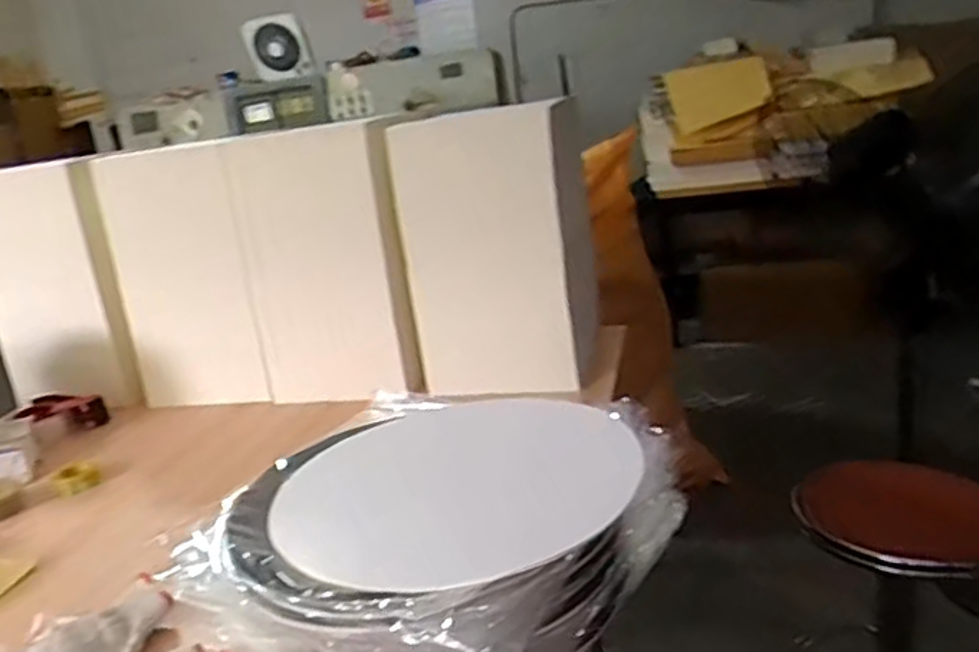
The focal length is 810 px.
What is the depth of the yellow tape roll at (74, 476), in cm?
123.6
